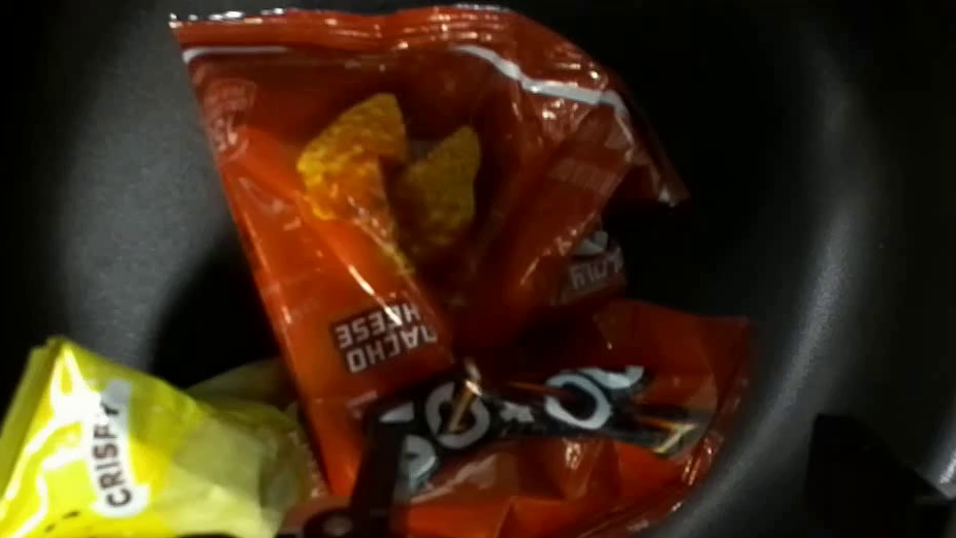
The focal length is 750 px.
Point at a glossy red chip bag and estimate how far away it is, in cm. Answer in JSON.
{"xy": [431, 148], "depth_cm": 16.7}
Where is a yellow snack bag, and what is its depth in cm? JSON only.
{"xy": [127, 466], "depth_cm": 13.0}
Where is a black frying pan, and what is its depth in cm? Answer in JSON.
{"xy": [12, 210], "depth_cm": 17.7}
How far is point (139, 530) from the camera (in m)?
0.13
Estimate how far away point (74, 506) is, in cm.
12.9
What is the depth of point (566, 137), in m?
0.17
